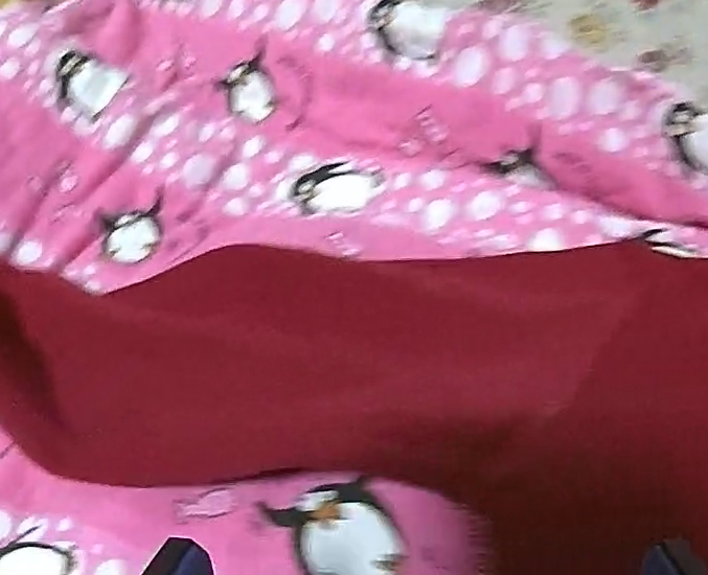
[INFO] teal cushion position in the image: Not in this picture.
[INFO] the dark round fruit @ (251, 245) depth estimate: Not visible.
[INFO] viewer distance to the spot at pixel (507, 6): 0.375 m.
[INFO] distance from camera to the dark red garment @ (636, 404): 0.208 m.
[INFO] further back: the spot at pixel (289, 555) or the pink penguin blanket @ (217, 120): The pink penguin blanket @ (217, 120).
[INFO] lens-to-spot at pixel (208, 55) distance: 0.423 m.
